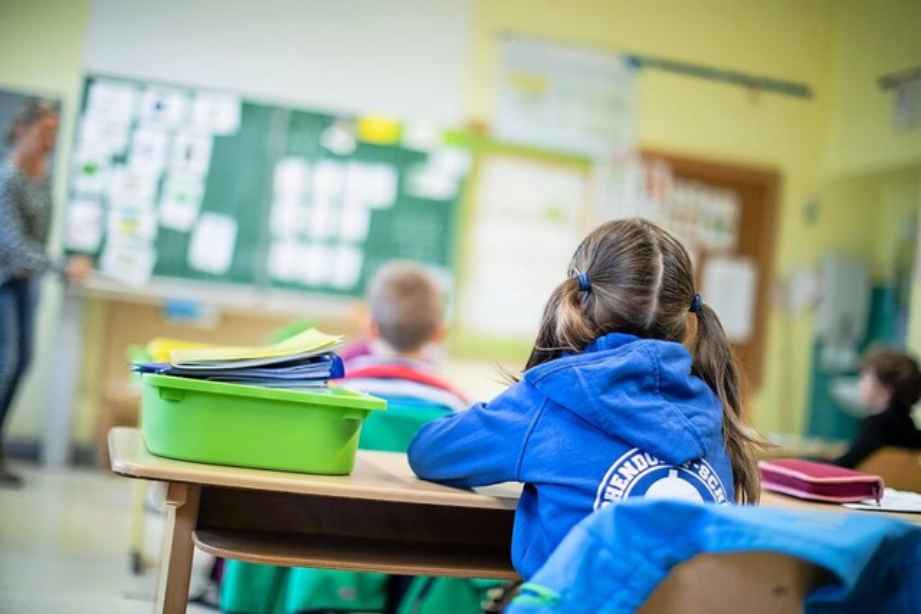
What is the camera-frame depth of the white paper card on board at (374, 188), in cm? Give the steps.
Edges: (345, 185), (397, 185)
Actual size across the line of sight ≈ 27.3 cm
Size in the image = 397 - 345 = 52 px
Focal length ≈ 1100 px
Distance = focal length × actual size / size in the image = 1100 × 27.3 / 52 = 577.5 cm
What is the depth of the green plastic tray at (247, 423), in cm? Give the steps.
Edges: (142, 388), (386, 406)
Actual size across the line of sight ≈ 36.2 cm
Size in the image = √((386 - 142)² + (406 - 388)²) = 245 px
Distance = focal length × actual size / size in the image = 1100 × 36.2 / 245 = 162.5 cm
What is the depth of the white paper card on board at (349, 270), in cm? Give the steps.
Edges: (350, 246), (345, 289)
Actual size across the line of sight ≈ 23.2 cm
Size in the image = √((350 - 345)² + (289 - 246)²) = 43 px
Distance = focal length × actual size / size in the image = 1100 × 23.2 / 43 = 593.5 cm
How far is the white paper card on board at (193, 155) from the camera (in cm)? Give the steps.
Edges: (192, 132), (186, 171)
Actual size across the line of sight ≈ 19.9 cm
Size in the image = √((192 - 186)² + (171 - 132)²) = 39 px
Distance = focal length × actual size / size in the image = 1100 × 19.9 / 39 = 561.3 cm
